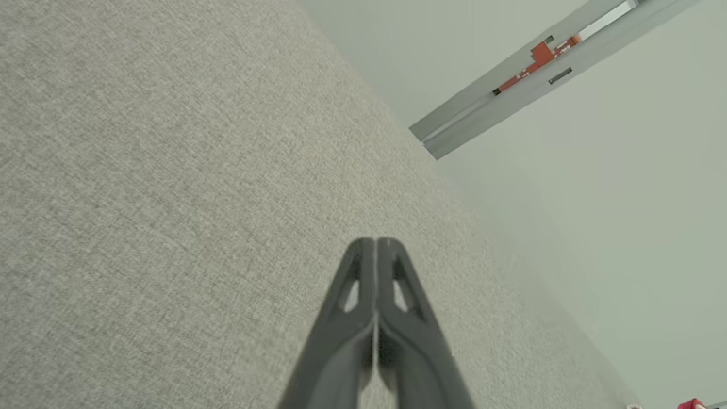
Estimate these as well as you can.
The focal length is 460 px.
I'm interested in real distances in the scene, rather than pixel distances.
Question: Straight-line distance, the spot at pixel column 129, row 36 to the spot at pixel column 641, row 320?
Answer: Roughly 1033 mm.

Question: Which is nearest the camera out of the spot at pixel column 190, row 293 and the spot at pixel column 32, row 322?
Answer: The spot at pixel column 32, row 322.

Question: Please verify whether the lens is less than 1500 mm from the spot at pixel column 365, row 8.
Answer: Yep.

